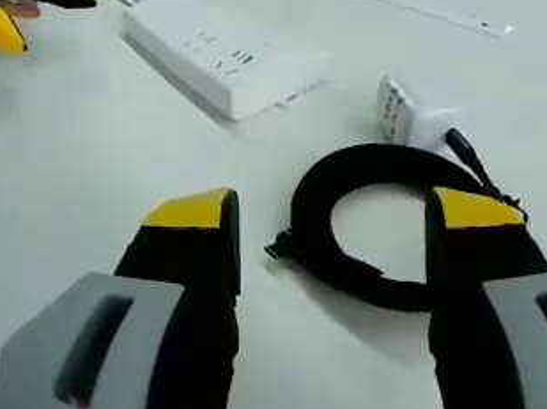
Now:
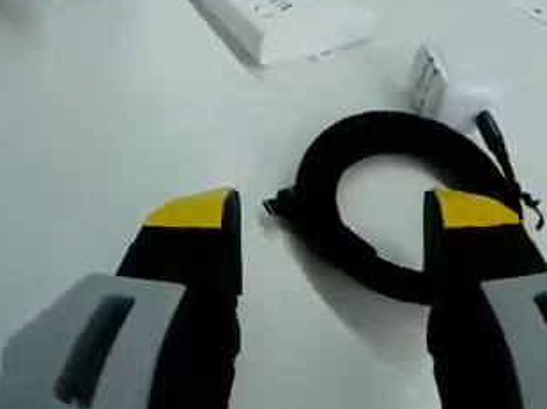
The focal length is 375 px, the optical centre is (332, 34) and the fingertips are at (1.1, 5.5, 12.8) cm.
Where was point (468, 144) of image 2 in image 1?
[442, 161]
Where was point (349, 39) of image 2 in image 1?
[311, 82]
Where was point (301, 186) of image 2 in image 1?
[296, 225]
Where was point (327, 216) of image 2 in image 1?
[326, 246]
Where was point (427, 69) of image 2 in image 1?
[392, 100]
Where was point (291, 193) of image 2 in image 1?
[288, 234]
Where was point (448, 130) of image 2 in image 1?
[421, 151]
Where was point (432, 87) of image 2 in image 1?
[400, 116]
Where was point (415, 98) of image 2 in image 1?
[385, 128]
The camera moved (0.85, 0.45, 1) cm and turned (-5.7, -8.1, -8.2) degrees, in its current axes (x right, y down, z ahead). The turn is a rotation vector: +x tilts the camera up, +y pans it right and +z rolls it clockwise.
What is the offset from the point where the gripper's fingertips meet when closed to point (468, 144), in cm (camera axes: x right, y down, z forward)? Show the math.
In image 1: (442, 161)
Lens distortion: too large to triangulate
Estimated depth: about 16.7 cm
Right of the camera: about 6.6 cm
Down from the camera: about 5.3 cm
From the fingertips = (right, down, depth) - fingertips = (6.6, 5.3, 16.7) - (1.1, 5.5, 12.8) = (5.5, -0.2, 3.9) cm
Between the fingers? no
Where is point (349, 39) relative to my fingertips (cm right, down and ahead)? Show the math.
In image 1: (311, 82)
Lens distortion: small
Corrected for the turn = (311, 82) rotated by (5.7, 8.1, 8.2) degrees = (360, 45)
Shift in x = 360 - 349 = 11 px
Pixels from centre = 360 - 332 = 28 px
Depth = (focal length * move right - pixels from centre * move ahead) / shift = (375 * 0.85 - 28 * 1) / 11 = (318.75 - 28) / 11 = 290.75 / 11 = 26.4 cm
Right of the camera = (x - centre x) * depth / focal length = (349 - 332) * 26.4 / 375 = 1.2 cm
Down from the camera = (y - centre y) * depth / focal length = (39 - 34) * 26.4 / 375 = 0.4 cm
From the fingertips = (right, down, depth) - fingertips = (1.2, 0.4, 26.4) - (1.1, 5.5, 12.8) = (0.1, -5.1, 13.6) cm
Between the fingers? no
